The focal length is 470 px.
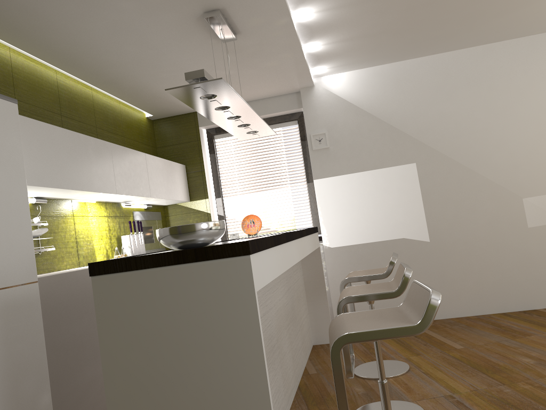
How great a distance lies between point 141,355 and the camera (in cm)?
183

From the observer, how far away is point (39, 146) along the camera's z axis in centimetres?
299

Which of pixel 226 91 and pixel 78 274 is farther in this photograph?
pixel 78 274

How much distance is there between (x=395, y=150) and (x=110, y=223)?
9.81 ft

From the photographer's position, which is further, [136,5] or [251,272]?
[136,5]

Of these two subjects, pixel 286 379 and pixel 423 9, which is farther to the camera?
pixel 423 9

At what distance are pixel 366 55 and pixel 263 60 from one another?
116 centimetres

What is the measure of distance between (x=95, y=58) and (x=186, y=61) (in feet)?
2.38

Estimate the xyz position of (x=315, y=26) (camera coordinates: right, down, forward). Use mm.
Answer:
(346, -1455, 3857)

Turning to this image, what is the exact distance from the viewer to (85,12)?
2.95 meters

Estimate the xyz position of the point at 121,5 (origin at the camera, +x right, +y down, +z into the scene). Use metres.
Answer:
(-0.94, -1.23, 2.93)

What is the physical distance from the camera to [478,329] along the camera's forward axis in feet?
14.2

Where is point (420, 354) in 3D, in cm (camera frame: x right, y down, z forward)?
(119, 121, 382)

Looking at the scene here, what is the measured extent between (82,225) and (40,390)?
1.67 metres

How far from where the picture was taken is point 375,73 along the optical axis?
201 inches

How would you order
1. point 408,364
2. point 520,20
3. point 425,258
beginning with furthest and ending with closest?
point 425,258
point 520,20
point 408,364

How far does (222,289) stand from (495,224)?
12.9 feet

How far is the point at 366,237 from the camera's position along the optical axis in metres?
5.07

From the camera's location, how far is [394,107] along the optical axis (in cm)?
506

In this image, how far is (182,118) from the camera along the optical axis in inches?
220

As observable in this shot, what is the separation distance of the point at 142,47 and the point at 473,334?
365cm

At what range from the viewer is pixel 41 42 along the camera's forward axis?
10.7 ft

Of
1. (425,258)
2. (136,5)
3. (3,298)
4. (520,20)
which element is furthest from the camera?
(425,258)
